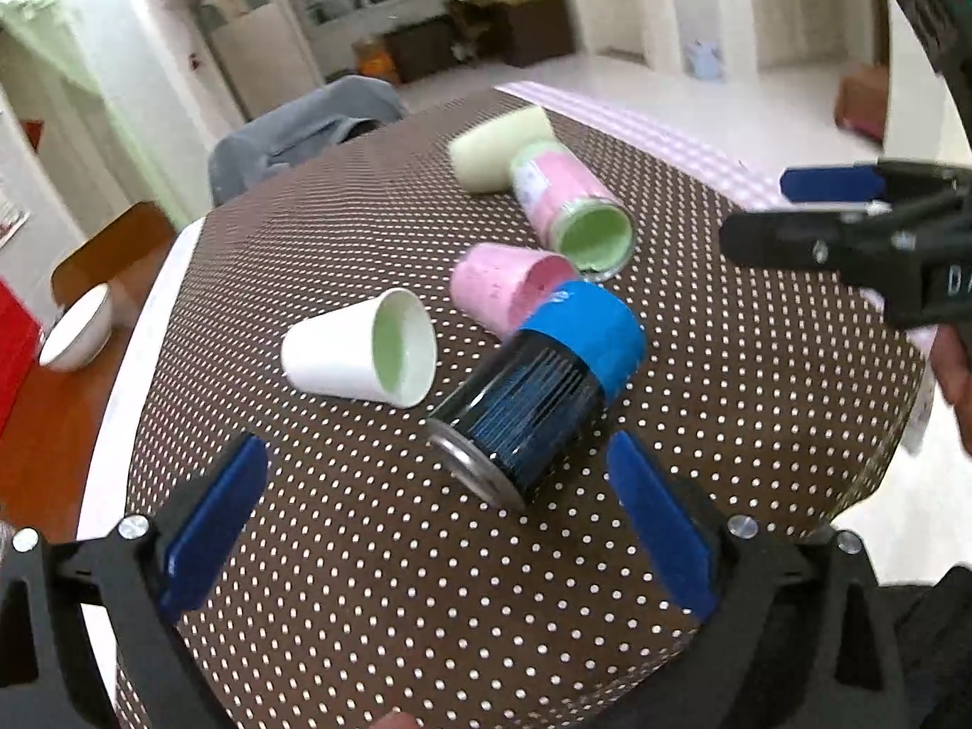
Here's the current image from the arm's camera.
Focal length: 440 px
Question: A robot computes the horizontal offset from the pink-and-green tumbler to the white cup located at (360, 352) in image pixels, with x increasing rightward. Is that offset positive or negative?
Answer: negative

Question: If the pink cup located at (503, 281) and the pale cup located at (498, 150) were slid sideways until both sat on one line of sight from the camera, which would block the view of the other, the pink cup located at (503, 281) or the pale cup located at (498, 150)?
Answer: the pink cup

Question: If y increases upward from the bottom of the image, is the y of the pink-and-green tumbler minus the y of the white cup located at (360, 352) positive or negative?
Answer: positive

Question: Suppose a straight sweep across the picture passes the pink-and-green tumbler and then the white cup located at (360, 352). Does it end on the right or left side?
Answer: left

